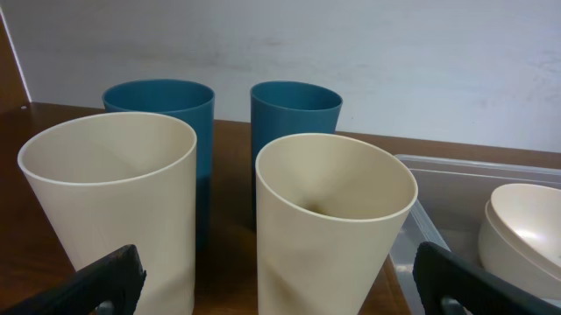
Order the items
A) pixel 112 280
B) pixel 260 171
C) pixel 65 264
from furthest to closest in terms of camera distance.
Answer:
pixel 65 264
pixel 260 171
pixel 112 280

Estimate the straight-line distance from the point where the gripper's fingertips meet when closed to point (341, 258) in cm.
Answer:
6.1

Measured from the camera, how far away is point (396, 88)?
601 millimetres

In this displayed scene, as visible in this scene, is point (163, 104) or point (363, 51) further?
point (363, 51)

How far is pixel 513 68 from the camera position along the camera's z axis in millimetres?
571

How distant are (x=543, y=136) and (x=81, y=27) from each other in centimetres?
102.4

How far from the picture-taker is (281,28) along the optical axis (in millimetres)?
554

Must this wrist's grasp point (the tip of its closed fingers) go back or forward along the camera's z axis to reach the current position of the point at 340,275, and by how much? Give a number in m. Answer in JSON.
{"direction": "forward", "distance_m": 0.056}

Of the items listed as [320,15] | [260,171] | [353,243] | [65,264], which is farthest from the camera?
[320,15]

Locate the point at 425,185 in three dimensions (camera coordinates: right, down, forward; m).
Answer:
(0.234, 0.045, 0.462)

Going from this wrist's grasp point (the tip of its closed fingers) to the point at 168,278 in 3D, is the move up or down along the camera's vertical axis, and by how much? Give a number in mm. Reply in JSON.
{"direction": "down", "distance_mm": 46}

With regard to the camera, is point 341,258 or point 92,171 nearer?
point 341,258

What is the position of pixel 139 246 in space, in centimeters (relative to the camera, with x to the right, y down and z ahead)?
(-8.1, 5.0, 16.1)

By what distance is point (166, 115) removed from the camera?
19.7 centimetres

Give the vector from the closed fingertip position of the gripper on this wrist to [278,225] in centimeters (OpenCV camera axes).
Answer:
(-0.1, 0.1, 5.2)

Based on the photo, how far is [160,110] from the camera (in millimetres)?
282

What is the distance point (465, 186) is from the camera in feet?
1.54

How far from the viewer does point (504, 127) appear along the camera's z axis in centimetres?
63.3

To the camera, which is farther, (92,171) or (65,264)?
(65,264)

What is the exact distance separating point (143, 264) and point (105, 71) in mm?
586

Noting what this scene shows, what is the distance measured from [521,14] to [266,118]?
575 millimetres

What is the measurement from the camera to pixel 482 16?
528 mm

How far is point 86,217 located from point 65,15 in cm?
61.9

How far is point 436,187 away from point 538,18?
390 millimetres

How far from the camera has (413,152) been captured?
58.6 centimetres

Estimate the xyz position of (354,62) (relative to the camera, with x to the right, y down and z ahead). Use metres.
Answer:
(0.148, -0.196, 0.579)

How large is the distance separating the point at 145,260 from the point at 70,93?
644 millimetres
